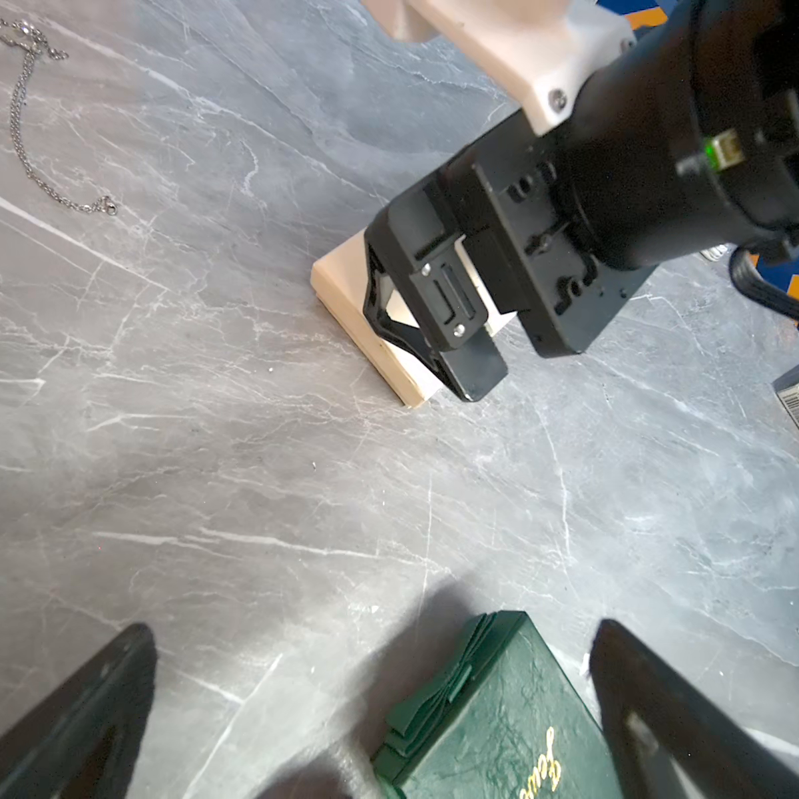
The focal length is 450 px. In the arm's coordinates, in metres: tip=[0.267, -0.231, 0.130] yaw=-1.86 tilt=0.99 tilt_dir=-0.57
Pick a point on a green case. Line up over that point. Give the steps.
Green case: pixel (494, 734)
Going straight down, the gripper lands at: (270, 638)
Gap right in the picture ~ 0.084 m
Gap up in the picture ~ -0.031 m
Picture right, in the arm's axes = (cos(yaw), sin(yaw)) = (cos(-1.86), sin(-1.86)) = (-0.285, -0.958)
Picture up, in the arm's axes = (-sin(yaw), cos(yaw)) = (0.958, -0.285)
Move = gap right * picture right + gap up * picture up = 0.084 * (-0.285, -0.958) + (-0.031) * (0.958, -0.285) = (-0.054, -0.072) m
Goal = tip + move = (0.267, -0.231) + (-0.054, -0.072) = (0.213, -0.303) m
Distance to move = sqrt((-0.054)**2 + (-0.072)**2) = 0.090 m
Lined up before moving (within 0.02 m)? 0.090 >= 0.02, so no
